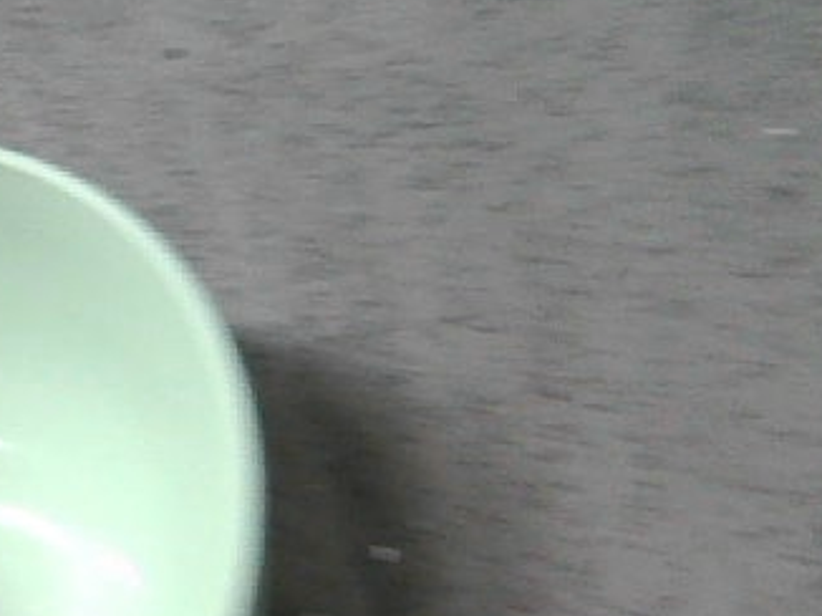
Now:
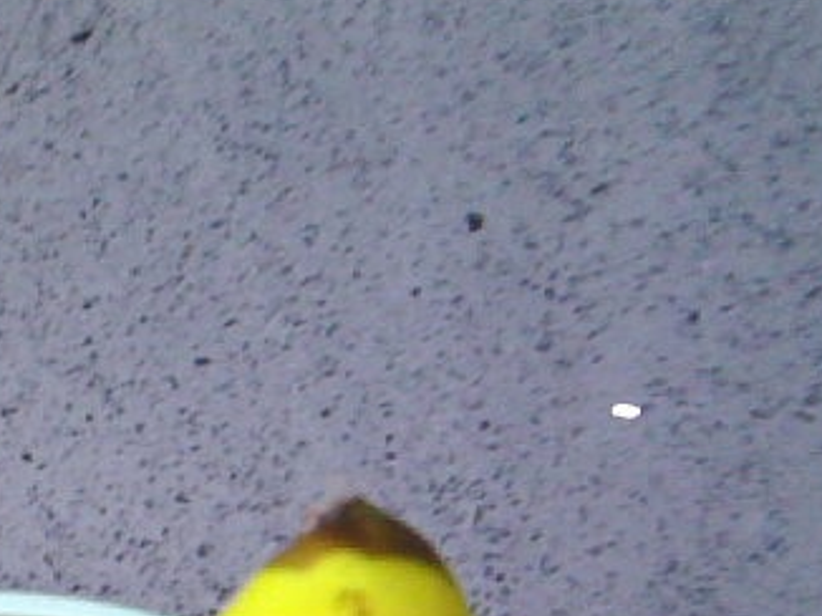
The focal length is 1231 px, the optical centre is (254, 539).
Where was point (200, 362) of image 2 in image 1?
hidden
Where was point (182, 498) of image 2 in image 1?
out of view
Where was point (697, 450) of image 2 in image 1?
[334, 175]
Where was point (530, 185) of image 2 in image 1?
[232, 31]
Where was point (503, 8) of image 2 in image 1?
out of view
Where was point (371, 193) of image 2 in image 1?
[125, 45]
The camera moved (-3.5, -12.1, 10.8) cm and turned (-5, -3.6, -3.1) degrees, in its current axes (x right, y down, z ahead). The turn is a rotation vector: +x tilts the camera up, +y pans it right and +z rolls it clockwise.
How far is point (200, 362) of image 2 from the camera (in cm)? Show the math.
Same point in image 1: hidden, so can't triangulate
Estimated depth ≈ 28.6 cm
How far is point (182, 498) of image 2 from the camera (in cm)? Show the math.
Same point in image 1: out of view, so can't triangulate
Estimated depth ≈ 27.1 cm
